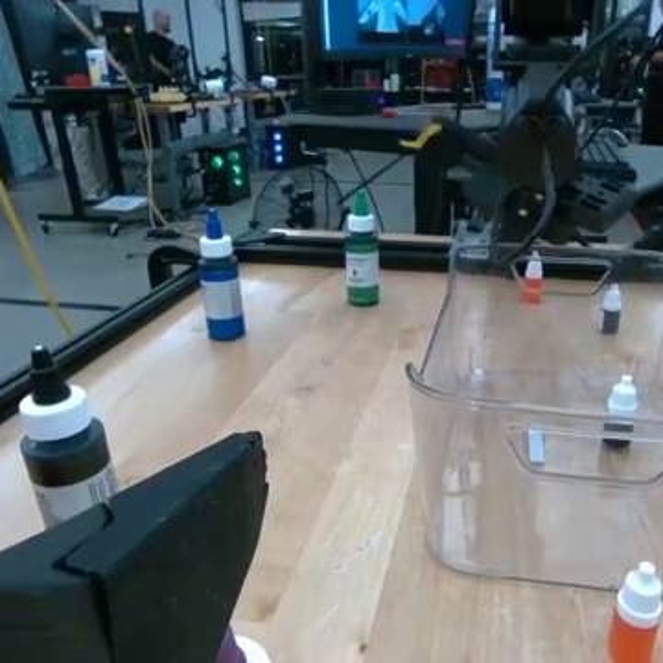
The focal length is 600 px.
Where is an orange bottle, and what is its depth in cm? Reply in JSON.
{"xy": [639, 597], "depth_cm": 23.3}
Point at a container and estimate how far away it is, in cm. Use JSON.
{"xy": [553, 507], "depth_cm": 28.0}
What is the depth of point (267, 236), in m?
0.81
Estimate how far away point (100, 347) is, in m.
0.52
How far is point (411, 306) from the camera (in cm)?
62.3
